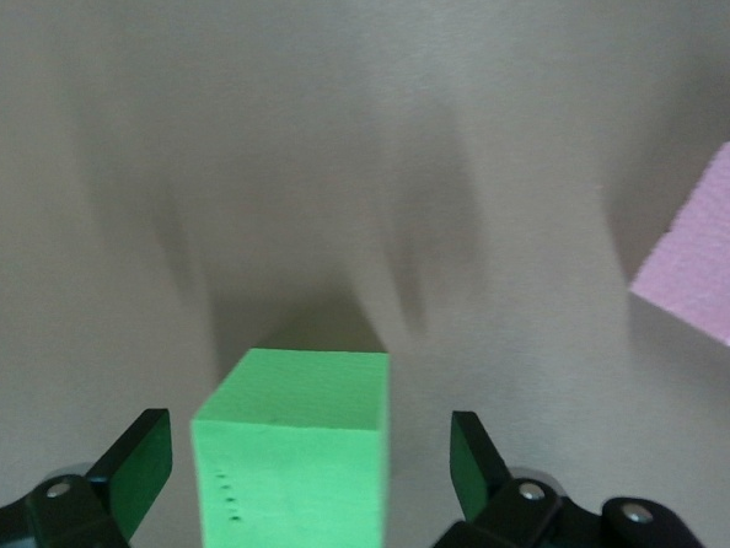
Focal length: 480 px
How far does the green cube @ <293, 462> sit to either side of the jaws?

0.004 m to the left.

